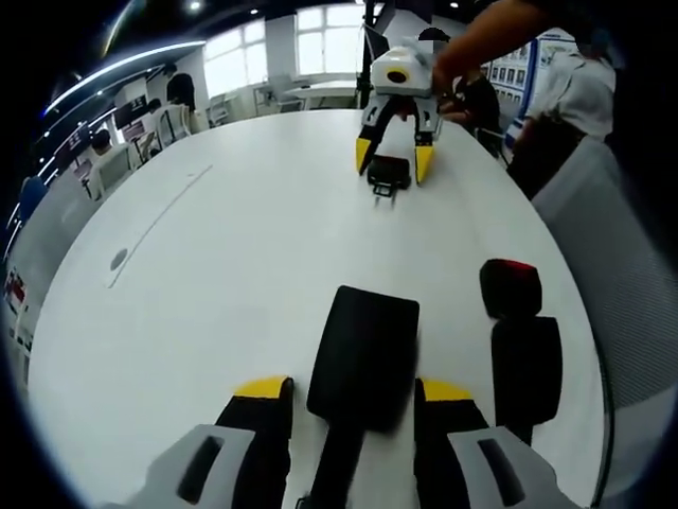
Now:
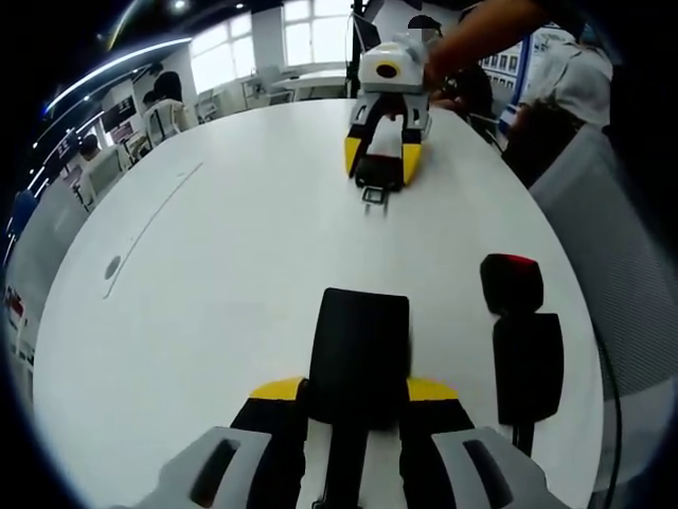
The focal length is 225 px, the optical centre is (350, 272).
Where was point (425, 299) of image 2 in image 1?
[429, 303]
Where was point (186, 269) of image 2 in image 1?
[194, 265]
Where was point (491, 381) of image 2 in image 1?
[489, 383]
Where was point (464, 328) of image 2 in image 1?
[463, 330]
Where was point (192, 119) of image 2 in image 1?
[203, 122]
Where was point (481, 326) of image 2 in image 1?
[479, 329]
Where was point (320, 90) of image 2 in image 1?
[330, 100]
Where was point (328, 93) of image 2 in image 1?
[338, 104]
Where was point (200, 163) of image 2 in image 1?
[211, 165]
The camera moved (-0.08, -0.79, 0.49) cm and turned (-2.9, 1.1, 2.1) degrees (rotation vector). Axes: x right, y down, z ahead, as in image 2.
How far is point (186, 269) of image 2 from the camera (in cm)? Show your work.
In image 1: (194, 265)
Lens distortion: too large to triangulate
Estimated depth ≈ 17.6 cm
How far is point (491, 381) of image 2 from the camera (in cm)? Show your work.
In image 1: (489, 383)
Lens distortion: too large to triangulate
Estimated depth ≈ 11.7 cm
